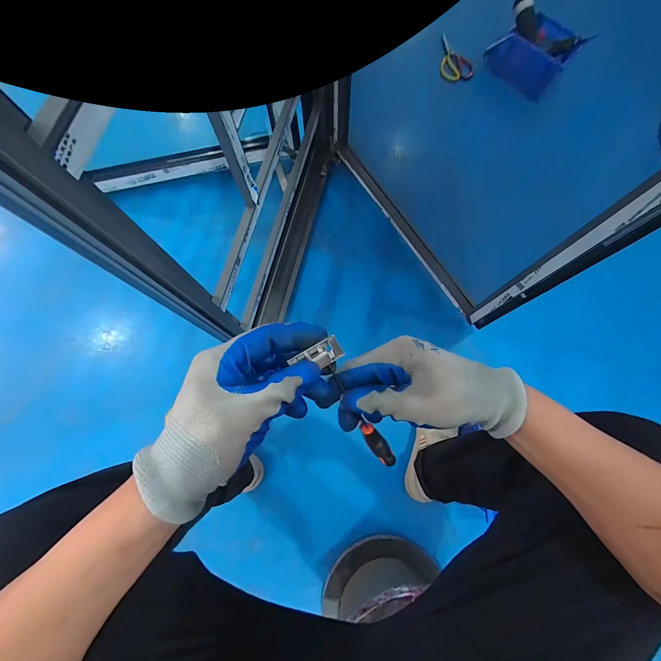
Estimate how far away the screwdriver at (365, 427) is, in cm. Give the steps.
Edge pixels: (327, 367), (392, 466)
Actual span across the line of sight ≈ 11.1 cm
Apparent span = √((392 − 327)² + (466 − 367)²) = 118 px
Focal length ≈ 300 px
Depth = focal length × actual span ÷ apparent span = 300 × 11.1 ÷ 118 = 28.2 cm
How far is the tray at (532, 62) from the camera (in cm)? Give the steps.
Edge pixels: (483, 61), (593, 37)
Actual span across the line of sight ≈ 35.5 cm
Apparent span = √((593 − 483)² + (61 − 37)²) = 113 px
Depth = focal length × actual span ÷ apparent span = 300 × 35.5 ÷ 113 = 94.2 cm
